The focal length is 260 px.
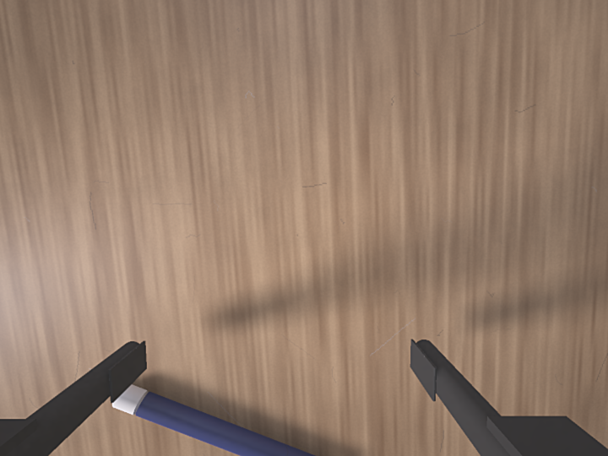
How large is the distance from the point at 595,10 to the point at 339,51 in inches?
3.77

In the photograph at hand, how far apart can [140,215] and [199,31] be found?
0.244ft

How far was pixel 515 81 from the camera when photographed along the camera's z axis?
100mm

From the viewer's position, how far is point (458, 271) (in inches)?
4.25

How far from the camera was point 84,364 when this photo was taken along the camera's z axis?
113mm

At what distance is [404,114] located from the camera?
4.00 inches

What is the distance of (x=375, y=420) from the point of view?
115 millimetres

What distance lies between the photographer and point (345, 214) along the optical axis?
0.347ft

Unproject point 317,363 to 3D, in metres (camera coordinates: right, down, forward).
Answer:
(0.006, 0.058, 0.113)

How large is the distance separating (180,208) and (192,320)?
4.7 cm

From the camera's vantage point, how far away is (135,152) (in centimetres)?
10.4

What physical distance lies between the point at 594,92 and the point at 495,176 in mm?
47

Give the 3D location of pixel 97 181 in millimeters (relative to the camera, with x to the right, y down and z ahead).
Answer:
(-82, -19, 105)

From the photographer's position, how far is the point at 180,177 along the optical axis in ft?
0.34

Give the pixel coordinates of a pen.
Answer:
(201, 425)
